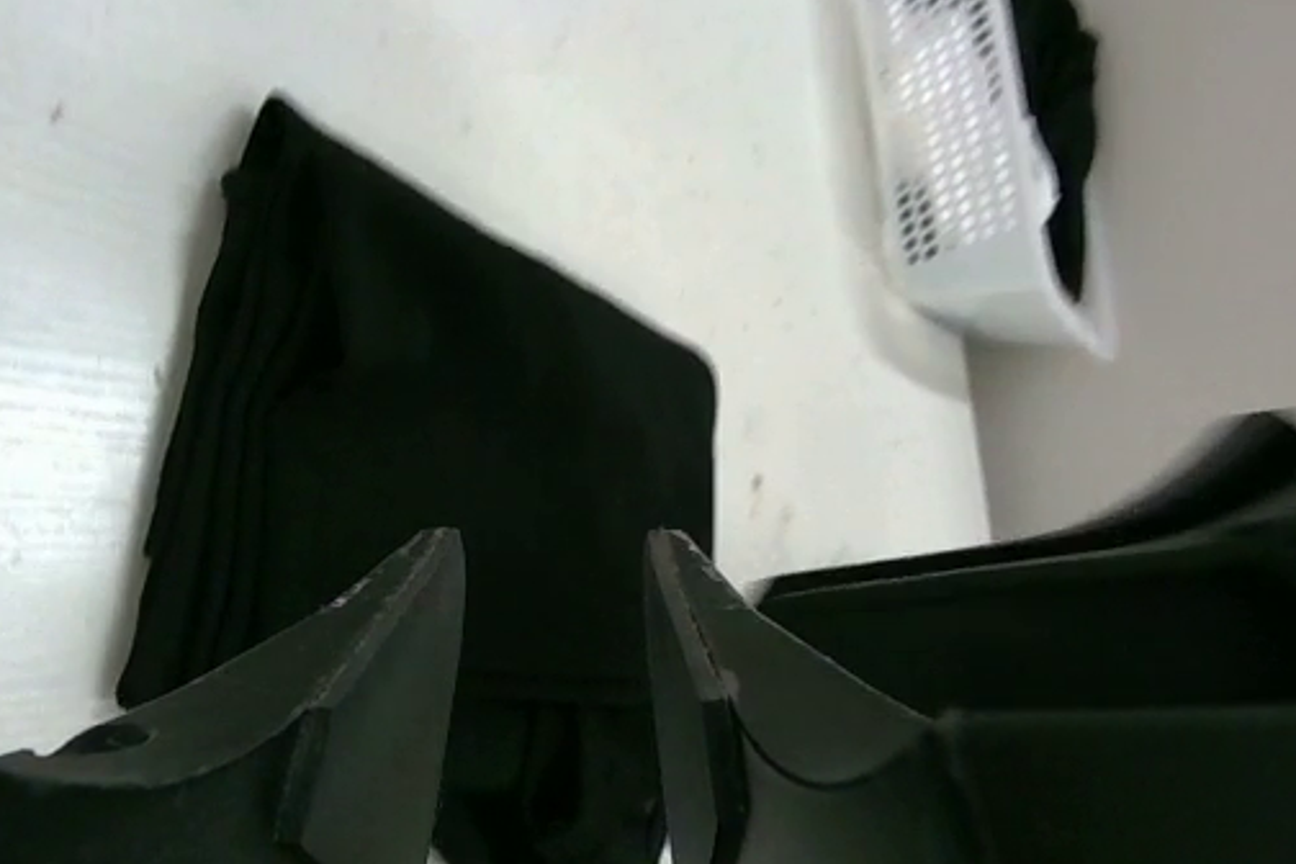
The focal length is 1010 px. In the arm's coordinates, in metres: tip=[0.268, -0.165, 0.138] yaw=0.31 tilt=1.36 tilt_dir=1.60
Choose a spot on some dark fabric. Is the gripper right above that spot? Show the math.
Dark fabric: pixel (402, 376)
Going straight down, the gripper lands at: (110, 632)
Gap right in the picture ≈ 0.069 m
Gap up in the picture ≈ 0.080 m
Picture right, in the arm's axes = (cos(yaw), sin(yaw)) = (cos(0.31), sin(0.31)) = (0.952, 0.305)
Picture up, in the arm's axes = (-sin(yaw), cos(yaw)) = (-0.305, 0.952)
Move = gap right * picture right + gap up * picture up = 0.069 * (0.952, 0.305) + 0.080 * (-0.305, 0.952) = (0.041, 0.097) m
Target = tip + move = (0.268, -0.165) + (0.041, 0.097) = (0.309, -0.068) m
Distance to move = sqrt(0.041^2 + 0.097^2) = 0.105 m
Lined up (within 0.02 m)? 0.105 >= 0.02, so no
